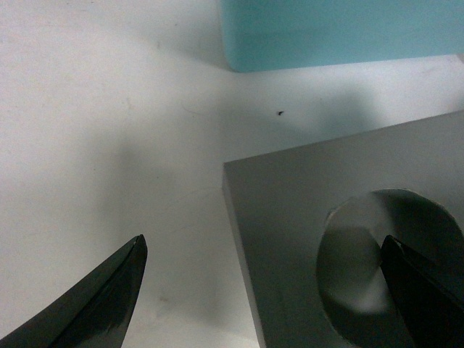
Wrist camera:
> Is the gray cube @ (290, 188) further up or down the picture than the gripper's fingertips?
The gray cube @ (290, 188) is further up in the picture.
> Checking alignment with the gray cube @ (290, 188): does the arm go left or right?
The gray cube @ (290, 188)? right.
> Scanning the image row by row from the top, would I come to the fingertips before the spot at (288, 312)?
Yes.
